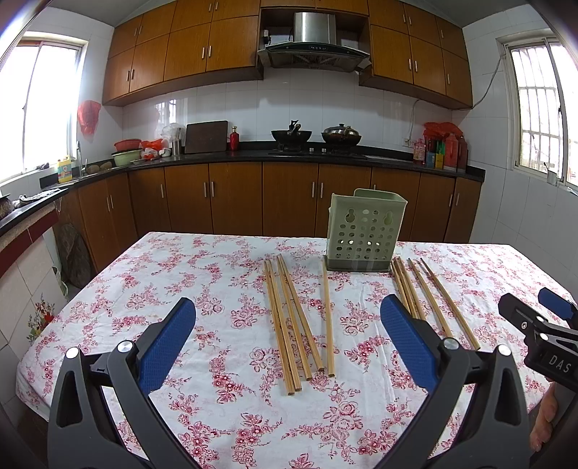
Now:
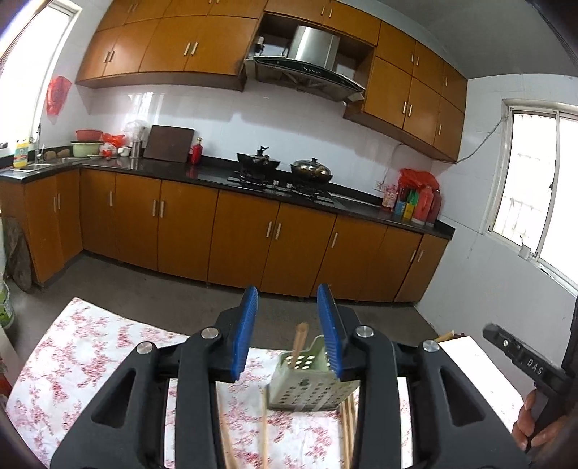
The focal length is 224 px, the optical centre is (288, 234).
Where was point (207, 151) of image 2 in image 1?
[243, 137]
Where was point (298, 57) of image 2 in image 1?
[304, 39]
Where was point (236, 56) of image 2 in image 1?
[249, 49]
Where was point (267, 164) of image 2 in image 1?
[300, 135]
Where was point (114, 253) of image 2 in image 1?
hidden
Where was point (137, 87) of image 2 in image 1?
[164, 96]
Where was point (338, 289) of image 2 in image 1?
hidden
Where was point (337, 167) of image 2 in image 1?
[365, 131]
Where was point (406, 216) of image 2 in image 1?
[438, 165]
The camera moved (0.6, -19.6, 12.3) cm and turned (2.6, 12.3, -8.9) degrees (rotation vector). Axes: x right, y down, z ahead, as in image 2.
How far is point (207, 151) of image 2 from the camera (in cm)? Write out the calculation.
Match in image 1: (243, 137)
Lens distortion: too large to triangulate
Depth ~ 164.7 cm
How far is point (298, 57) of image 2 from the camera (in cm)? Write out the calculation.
Match in image 1: (304, 39)
Lens distortion: too large to triangulate
Depth ~ 121.0 cm
